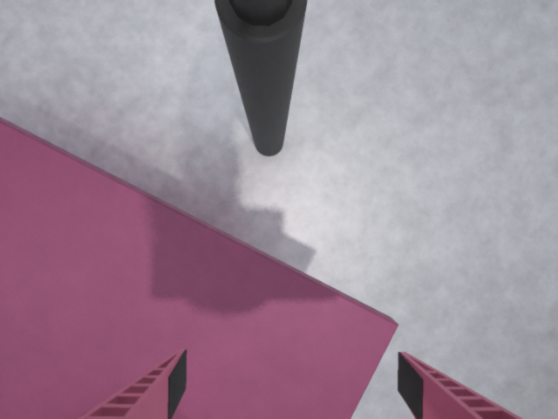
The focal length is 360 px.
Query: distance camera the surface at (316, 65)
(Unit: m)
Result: Approximately 1.103 m.
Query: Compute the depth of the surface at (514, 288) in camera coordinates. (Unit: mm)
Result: About 1116 mm from the camera.
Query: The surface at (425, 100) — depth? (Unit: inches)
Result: Roughly 43.7 in.
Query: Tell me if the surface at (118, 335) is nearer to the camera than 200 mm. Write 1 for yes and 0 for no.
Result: 0
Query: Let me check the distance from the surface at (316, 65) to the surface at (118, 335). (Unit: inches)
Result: ~38.5 in
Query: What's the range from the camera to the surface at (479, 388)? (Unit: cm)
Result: I'd estimate 111.5 cm.
